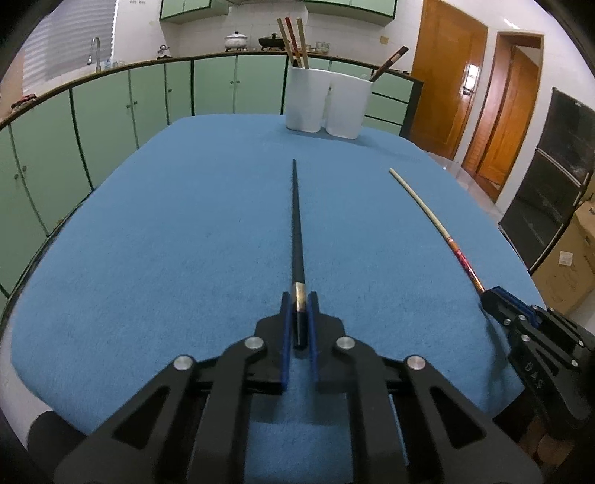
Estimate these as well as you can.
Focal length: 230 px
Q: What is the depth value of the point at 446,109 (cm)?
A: About 191.6 centimeters
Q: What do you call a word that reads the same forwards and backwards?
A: A palindrome
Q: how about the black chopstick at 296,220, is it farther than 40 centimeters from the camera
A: No
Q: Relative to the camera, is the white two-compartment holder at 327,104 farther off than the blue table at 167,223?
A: Yes
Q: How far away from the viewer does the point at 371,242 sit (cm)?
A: About 18.5 centimeters
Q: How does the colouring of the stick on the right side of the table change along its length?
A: It is pale tan at the far end and patterned red toward the near end.
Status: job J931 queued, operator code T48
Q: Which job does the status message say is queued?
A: J931
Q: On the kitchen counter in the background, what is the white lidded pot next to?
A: A dark pan
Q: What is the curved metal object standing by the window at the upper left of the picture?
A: It is a kitchen faucet.
